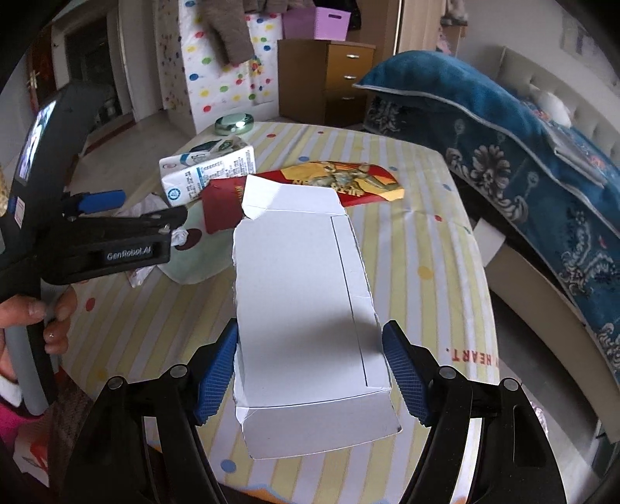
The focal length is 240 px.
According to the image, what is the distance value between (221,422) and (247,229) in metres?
0.12

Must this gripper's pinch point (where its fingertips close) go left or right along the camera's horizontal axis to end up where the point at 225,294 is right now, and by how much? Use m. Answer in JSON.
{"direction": "left", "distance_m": 0.066}

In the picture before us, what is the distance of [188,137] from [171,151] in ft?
0.61

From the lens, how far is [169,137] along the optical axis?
133.3cm

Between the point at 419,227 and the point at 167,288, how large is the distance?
0.24m

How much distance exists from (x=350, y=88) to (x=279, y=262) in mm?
1454

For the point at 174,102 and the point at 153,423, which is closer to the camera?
the point at 153,423

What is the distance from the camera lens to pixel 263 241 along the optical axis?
0.13 meters

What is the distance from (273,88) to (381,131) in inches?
46.80

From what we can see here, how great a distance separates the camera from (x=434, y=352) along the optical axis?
5.77 inches

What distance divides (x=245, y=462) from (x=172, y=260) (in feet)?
0.54

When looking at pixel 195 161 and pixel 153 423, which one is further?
pixel 195 161

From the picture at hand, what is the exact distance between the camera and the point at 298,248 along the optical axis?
5.18 inches

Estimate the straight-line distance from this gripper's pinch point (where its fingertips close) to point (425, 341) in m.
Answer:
0.09

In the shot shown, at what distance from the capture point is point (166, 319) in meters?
0.15

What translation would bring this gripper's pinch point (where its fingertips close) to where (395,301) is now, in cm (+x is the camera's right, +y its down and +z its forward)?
(6.1, -0.8, 4.2)

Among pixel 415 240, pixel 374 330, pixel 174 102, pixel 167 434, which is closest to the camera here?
pixel 167 434

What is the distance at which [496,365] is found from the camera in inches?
5.70

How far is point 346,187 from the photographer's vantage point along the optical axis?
0.782ft

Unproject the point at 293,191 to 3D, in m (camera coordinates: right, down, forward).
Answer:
(-0.013, -0.049, 0.156)

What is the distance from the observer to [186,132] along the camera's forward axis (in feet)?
4.19

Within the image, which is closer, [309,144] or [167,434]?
[167,434]

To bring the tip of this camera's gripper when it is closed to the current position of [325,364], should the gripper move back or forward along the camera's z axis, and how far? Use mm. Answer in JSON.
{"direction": "back", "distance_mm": 31}

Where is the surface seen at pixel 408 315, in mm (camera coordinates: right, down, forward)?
(70, 38, 165)

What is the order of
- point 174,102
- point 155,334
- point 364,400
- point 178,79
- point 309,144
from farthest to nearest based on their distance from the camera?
point 174,102, point 178,79, point 309,144, point 155,334, point 364,400

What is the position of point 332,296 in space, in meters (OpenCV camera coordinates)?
(0.010, 0.016, 0.119)

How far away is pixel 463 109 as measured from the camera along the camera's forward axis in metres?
0.29
